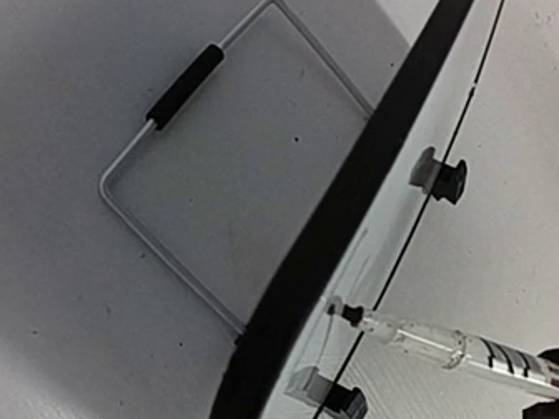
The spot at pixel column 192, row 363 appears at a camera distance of 251mm.
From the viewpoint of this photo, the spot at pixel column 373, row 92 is 348mm away.
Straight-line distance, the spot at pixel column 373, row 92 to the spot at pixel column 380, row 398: 185mm.
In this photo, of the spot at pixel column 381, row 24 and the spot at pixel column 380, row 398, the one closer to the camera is the spot at pixel column 380, row 398.
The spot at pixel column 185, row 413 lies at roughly 244mm from the camera.
